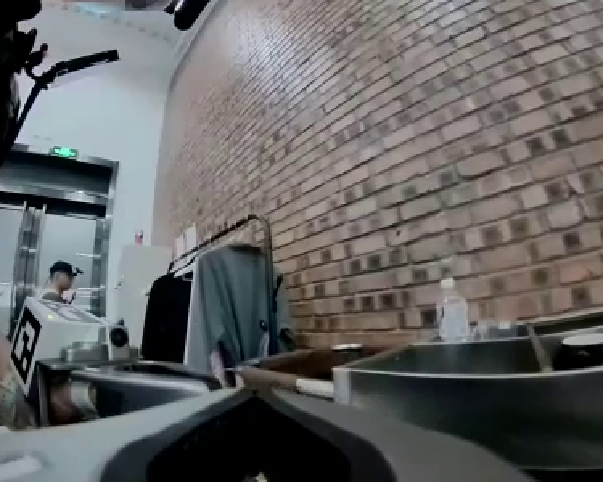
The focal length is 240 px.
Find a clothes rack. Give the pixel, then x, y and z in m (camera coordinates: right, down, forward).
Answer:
(221, 304), at (-0.226, 0.179, 0.644)

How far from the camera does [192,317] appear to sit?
579 mm

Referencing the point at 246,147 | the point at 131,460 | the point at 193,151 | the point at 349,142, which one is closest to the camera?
the point at 131,460

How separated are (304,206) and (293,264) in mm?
238

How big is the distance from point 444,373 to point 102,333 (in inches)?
12.24

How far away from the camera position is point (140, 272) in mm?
1772

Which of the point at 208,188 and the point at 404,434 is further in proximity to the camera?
the point at 208,188

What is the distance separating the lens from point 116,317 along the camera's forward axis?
6.017 feet

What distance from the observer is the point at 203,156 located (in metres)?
1.804

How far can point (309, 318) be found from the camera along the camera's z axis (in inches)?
34.71

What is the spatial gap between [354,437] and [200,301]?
0.607 metres

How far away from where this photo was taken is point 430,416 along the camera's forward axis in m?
0.178

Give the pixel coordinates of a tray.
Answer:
[544,389]

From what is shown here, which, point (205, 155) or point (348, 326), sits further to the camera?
point (205, 155)

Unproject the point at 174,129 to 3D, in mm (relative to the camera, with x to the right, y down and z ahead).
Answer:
(-1488, -1411, 2614)

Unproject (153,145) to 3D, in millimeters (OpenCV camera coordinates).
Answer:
(-2037, -1428, 2987)

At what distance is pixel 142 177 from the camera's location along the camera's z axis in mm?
2770

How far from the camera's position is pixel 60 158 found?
205.7 centimetres

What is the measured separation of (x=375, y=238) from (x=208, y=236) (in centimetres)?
116.0
